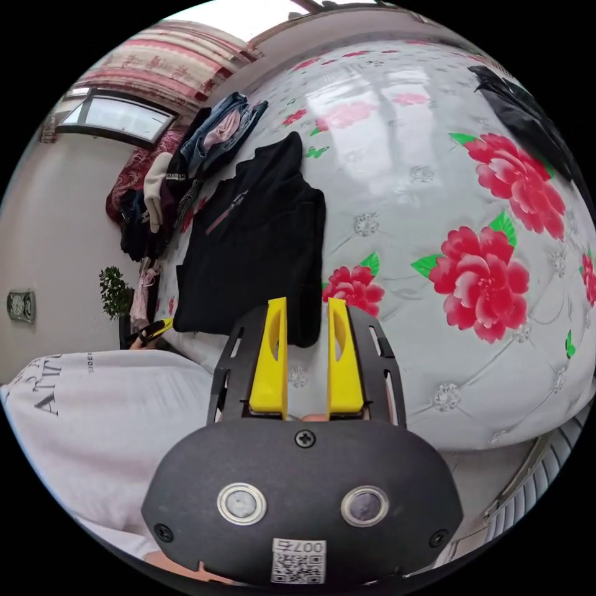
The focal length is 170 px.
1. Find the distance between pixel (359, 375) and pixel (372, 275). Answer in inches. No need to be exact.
5
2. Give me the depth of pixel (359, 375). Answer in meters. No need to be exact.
0.07
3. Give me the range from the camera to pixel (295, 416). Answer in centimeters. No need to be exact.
21
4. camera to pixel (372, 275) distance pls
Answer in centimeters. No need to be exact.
18
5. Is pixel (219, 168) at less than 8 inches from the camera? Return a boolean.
false
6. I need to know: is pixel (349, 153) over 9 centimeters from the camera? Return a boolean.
true
